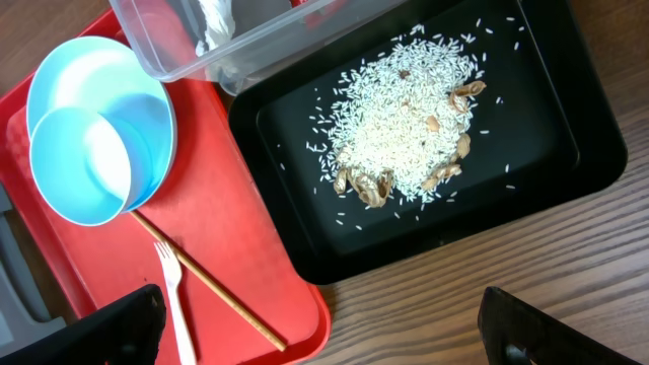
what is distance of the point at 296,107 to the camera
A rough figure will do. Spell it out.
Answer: Thirty-one centimetres
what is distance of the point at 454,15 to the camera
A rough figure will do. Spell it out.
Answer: Twenty-seven centimetres
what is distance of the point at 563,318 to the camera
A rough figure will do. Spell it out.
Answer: Twenty-nine centimetres
